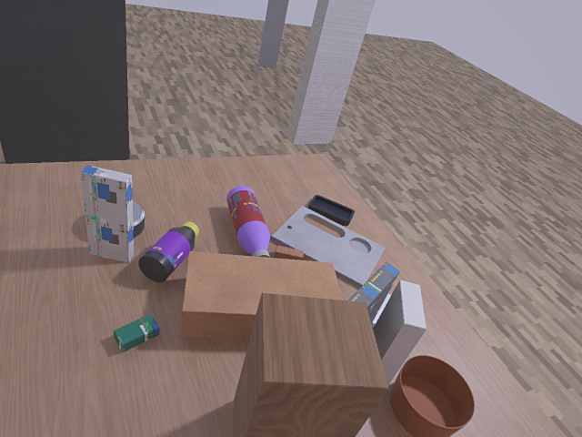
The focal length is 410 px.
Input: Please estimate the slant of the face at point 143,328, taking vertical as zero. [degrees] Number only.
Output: 89
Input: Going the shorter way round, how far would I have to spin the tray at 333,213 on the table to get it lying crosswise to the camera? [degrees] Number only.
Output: 22
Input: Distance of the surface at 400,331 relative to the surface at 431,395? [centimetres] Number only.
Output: 17.9
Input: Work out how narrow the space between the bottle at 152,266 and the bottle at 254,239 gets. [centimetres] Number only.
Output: 6.6
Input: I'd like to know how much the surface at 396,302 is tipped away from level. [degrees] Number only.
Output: 90
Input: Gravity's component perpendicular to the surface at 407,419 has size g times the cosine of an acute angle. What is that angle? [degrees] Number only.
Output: 84
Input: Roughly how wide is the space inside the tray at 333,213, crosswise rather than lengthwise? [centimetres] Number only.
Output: 4.1
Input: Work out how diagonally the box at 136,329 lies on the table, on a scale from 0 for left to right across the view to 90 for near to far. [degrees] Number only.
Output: 41
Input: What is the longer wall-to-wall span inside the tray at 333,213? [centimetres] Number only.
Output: 8.5
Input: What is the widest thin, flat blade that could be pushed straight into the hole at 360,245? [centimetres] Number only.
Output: 4.6
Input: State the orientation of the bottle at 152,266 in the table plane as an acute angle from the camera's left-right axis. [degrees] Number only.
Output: 70
